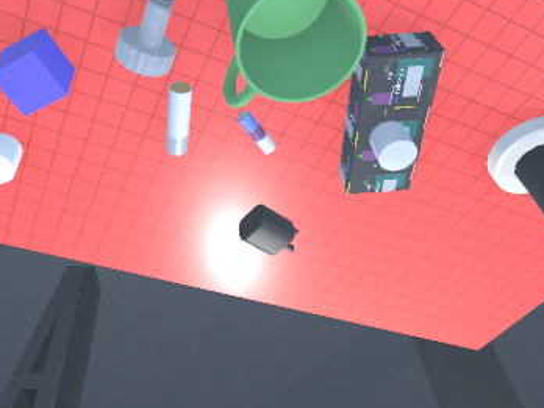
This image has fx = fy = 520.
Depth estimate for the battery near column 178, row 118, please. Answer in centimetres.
Estimated at 46.7 cm.
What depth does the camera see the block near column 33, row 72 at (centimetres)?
Close to 39.1 cm.
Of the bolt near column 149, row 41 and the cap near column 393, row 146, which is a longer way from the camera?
The cap, by depth.
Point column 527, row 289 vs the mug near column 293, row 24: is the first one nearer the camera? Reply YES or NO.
NO.
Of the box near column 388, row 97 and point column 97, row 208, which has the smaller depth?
The box near column 388, row 97 is closer.
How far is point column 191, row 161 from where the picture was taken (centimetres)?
Around 53.0 cm.
